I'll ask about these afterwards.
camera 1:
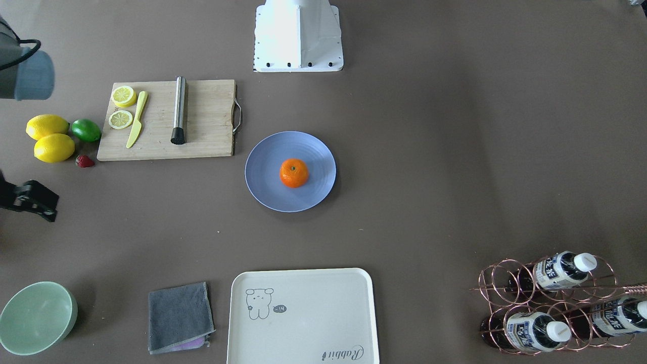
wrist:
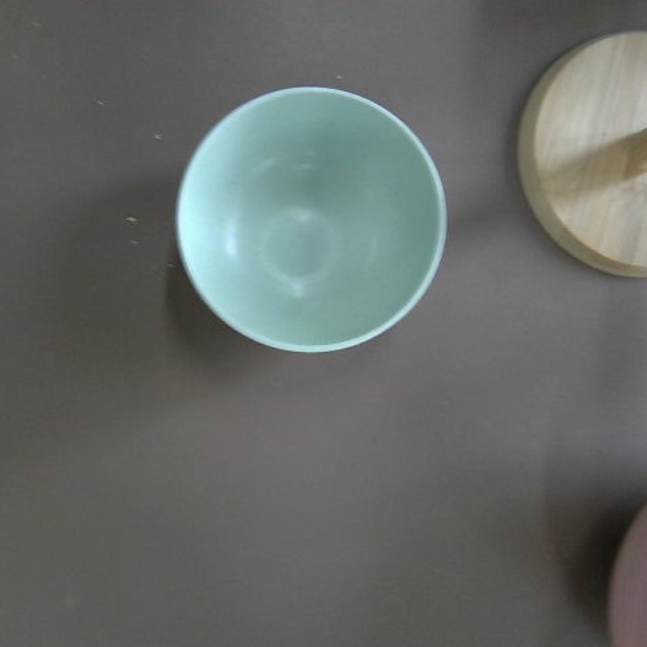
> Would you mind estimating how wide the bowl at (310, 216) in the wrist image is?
13.5 centimetres
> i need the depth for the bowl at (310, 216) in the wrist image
36.0 centimetres
